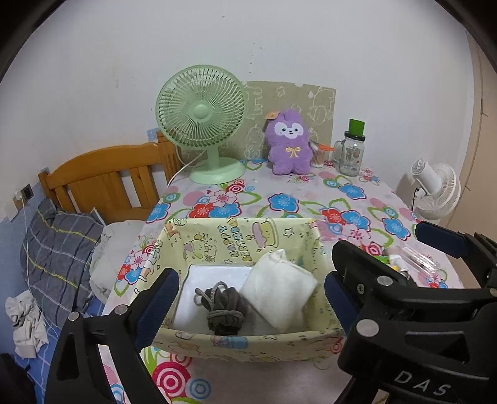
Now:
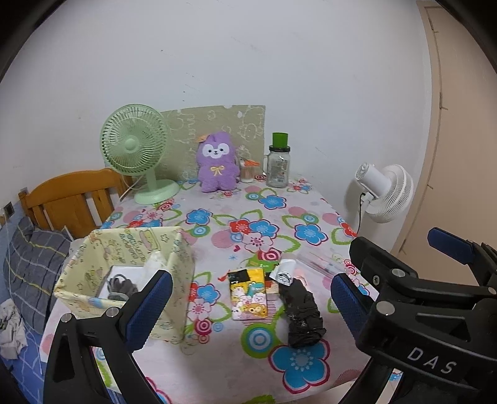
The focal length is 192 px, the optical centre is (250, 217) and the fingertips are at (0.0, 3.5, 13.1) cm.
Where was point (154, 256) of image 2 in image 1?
[276, 256]
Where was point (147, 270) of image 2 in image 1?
[269, 275]
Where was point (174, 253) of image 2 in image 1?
[326, 254]
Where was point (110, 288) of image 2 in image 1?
[210, 303]
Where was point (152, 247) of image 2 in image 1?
[266, 244]
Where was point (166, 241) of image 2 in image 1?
[289, 236]
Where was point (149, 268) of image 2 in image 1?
[272, 272]
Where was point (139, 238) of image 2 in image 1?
[250, 232]
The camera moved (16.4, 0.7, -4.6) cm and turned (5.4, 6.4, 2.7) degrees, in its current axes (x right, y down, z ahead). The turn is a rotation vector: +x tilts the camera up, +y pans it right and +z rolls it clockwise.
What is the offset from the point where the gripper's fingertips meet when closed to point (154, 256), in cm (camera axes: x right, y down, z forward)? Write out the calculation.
Same point in image 1: (276, 256)
Lens distortion: too large to triangulate
Depth by eye ~ 27.3 cm
Right of the camera ~ -15.2 cm
Down from the camera ~ 6.3 cm
Offset = (right, down, depth) - fingertips = (-15.2, 6.3, 27.3) - (0.0, 3.5, 13.1) = (-15.2, 2.8, 14.2) cm
Between the fingers? no
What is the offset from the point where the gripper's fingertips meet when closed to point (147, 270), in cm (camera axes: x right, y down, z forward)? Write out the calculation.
Same point in image 1: (269, 275)
Lens distortion: too large to triangulate
Depth by eye ~ 26.3 cm
Right of the camera ~ -16.2 cm
Down from the camera ~ 8.4 cm
Offset = (right, down, depth) - fingertips = (-16.2, 8.4, 26.3) - (0.0, 3.5, 13.1) = (-16.2, 4.9, 13.2) cm
Between the fingers? no
